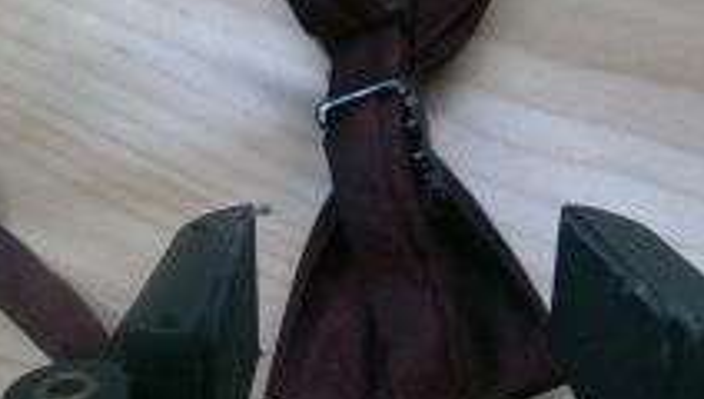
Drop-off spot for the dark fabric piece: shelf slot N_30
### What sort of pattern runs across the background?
Light wood grain streaks

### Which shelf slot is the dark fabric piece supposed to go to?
It should go to shelf slot N_30.

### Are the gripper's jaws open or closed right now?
The gripper's jaws are open.

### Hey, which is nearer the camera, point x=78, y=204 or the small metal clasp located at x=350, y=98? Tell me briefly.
Should be the small metal clasp located at x=350, y=98.

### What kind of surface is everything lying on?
A pale wooden surface

